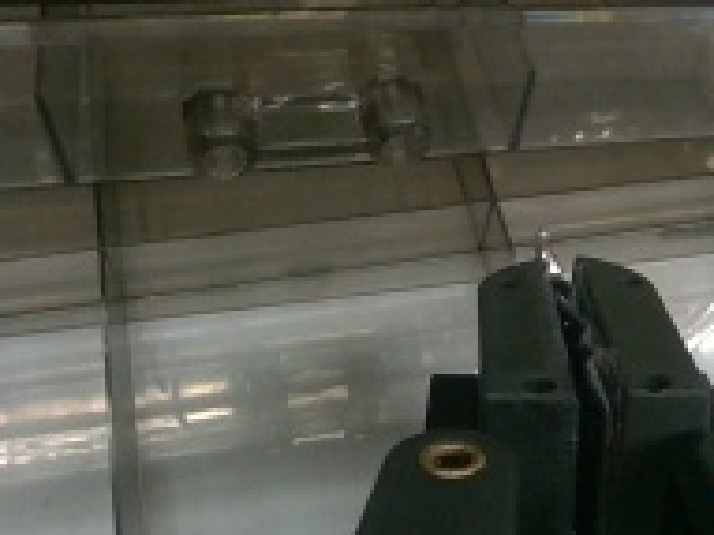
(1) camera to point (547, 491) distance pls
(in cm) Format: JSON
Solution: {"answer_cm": 7.8}
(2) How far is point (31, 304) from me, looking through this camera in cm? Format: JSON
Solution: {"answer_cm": 16.2}
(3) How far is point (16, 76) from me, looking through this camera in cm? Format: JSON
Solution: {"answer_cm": 11.5}
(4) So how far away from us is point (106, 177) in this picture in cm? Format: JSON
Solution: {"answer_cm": 13.2}
